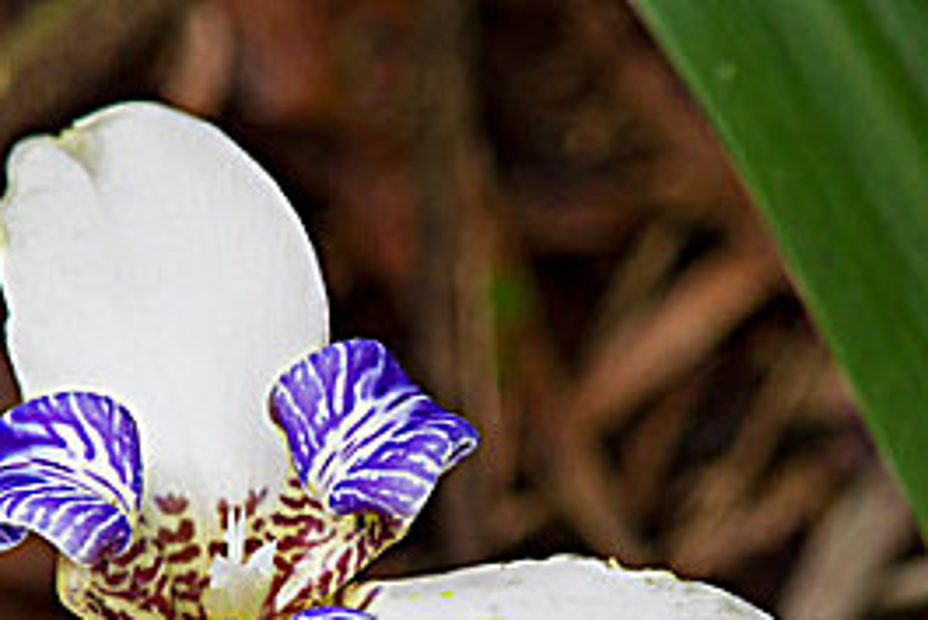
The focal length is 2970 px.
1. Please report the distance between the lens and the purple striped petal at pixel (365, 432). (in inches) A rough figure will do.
About 8 in.
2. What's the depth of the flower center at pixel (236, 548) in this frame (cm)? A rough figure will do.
About 22 cm.
